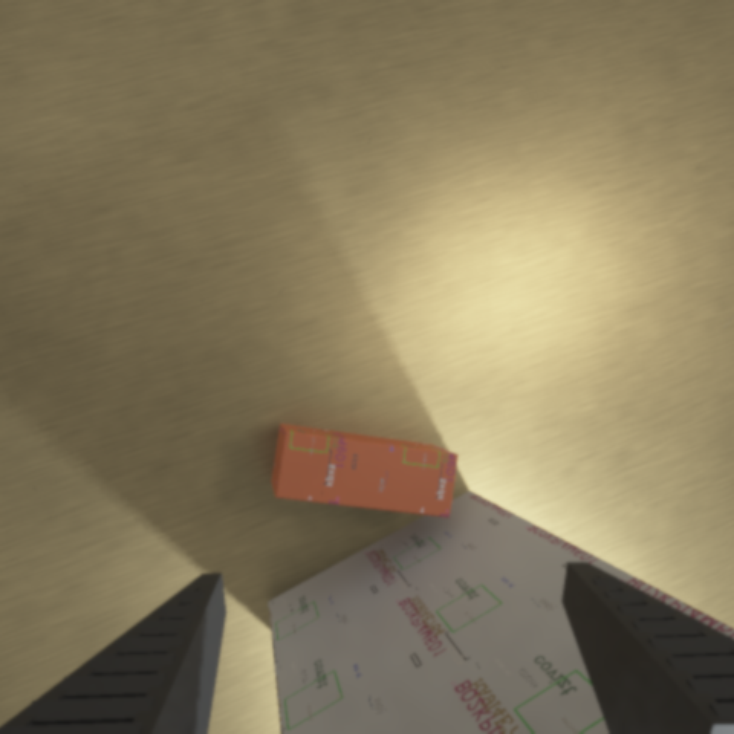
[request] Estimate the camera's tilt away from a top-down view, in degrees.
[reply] 12
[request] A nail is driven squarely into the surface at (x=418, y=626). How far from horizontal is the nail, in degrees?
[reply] 0
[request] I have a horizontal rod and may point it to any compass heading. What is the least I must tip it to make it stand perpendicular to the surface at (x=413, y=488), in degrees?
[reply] 90
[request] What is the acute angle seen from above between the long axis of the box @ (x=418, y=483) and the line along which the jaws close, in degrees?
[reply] 10
